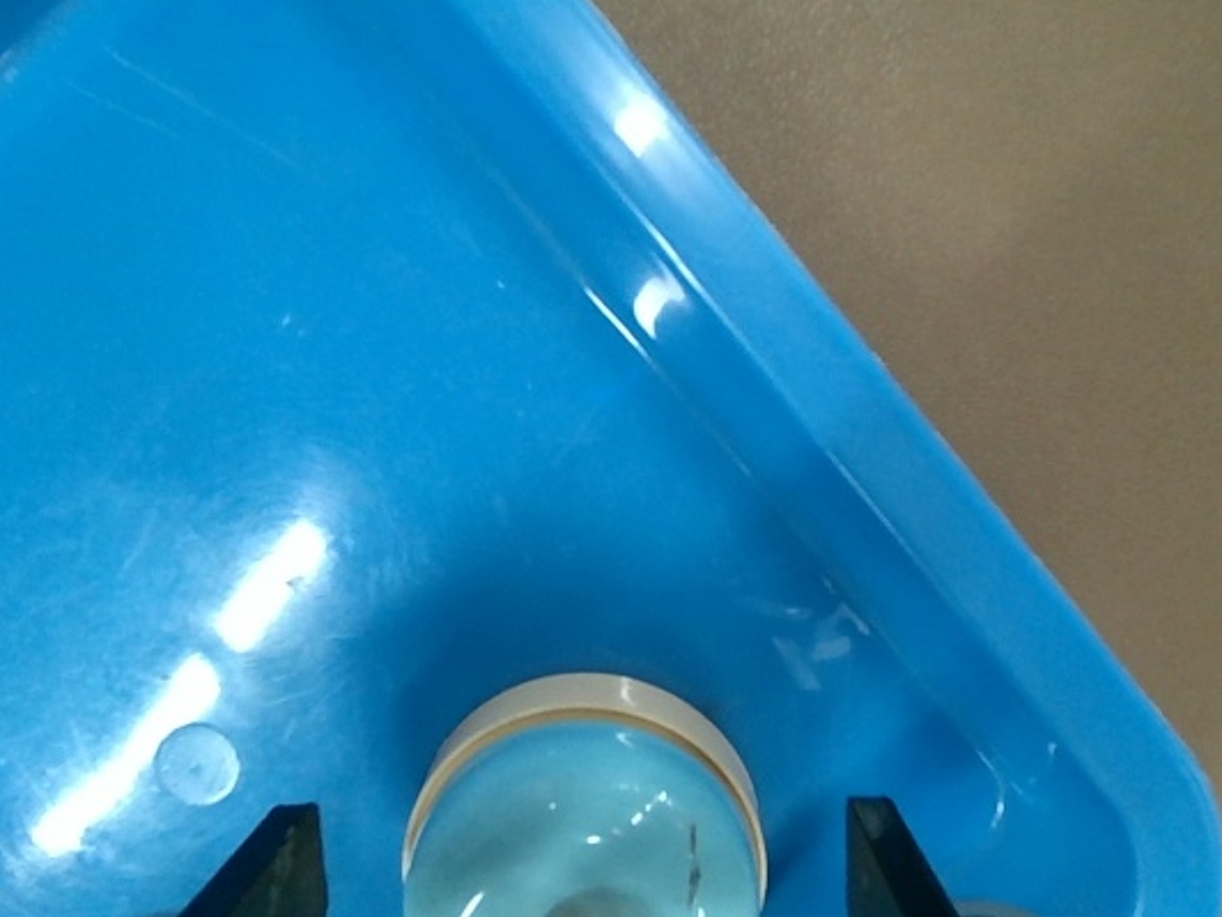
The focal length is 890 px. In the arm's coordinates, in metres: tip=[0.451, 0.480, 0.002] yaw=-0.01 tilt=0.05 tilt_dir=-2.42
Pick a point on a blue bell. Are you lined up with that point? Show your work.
Blue bell: pixel (584, 853)
Spot straight below the gripper: (584, 816)
Offset right in the picture ~ 0.002 m
Offset up in the picture ~ 0.008 m (measured parallel to the ground, though from here the point appears below the landing spot)
Picture right, in the arm's axes = (cos(yaw), sin(yaw)) = (cos(-0.01), sin(-0.01)) = (1.000, -0.010)
Picture up, in the arm's axes = (-sin(yaw), cos(yaw)) = (0.010, 1.000)
Move = offset right * picture right + offset up * picture up = 0.002 * (1.000, -0.010) + 0.008 * (0.010, 1.000) = (0.002, 0.008) m
Goal = tip + move = (0.451, 0.480) + (0.002, 0.008) = (0.453, 0.488) m
Length of the move = sqrt(0.002**2 + 0.008**2) = 0.008 m
Lined up (within 0.02 m)? 0.008 < 0.02, so yes
